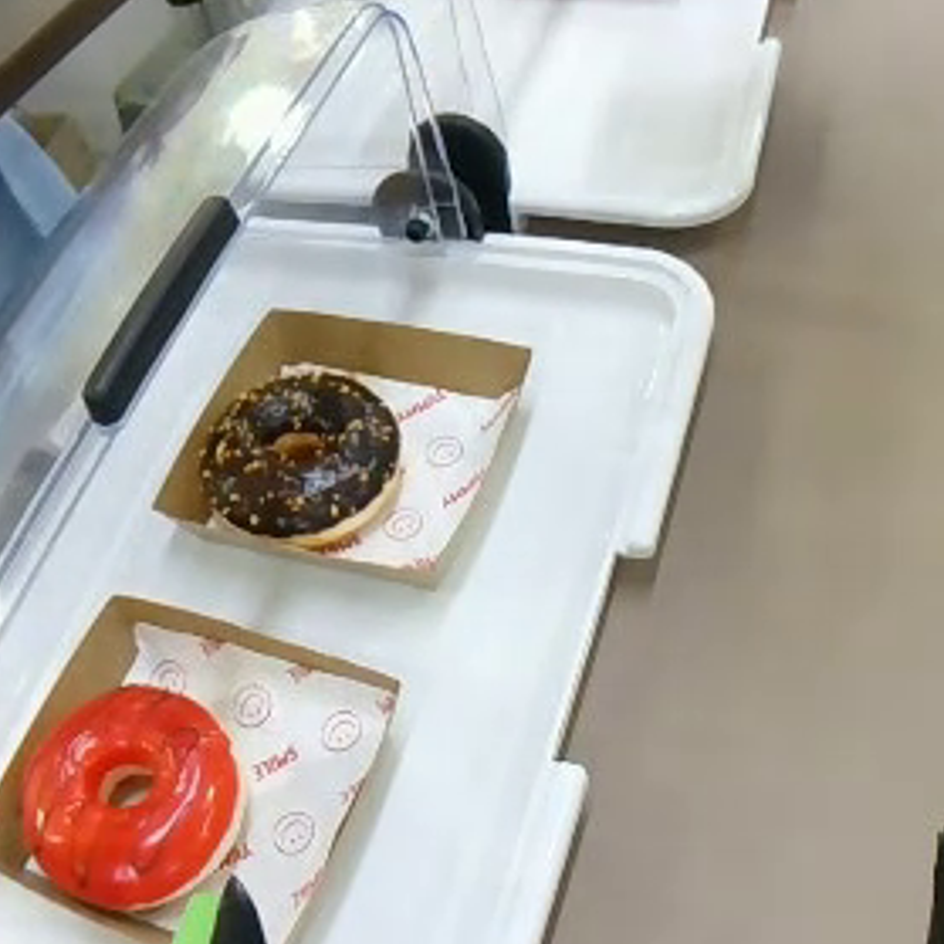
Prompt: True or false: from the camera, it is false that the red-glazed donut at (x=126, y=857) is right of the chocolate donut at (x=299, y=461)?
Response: true

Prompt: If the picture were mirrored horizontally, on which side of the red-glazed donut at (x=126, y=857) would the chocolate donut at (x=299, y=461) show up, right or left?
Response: left

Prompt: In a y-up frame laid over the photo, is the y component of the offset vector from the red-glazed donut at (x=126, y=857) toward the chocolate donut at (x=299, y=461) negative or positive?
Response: positive

